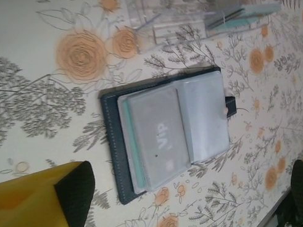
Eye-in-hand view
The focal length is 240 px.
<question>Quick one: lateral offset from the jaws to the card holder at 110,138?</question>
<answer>6.9 centimetres to the left</answer>
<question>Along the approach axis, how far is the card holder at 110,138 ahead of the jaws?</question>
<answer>about 9.6 centimetres</answer>
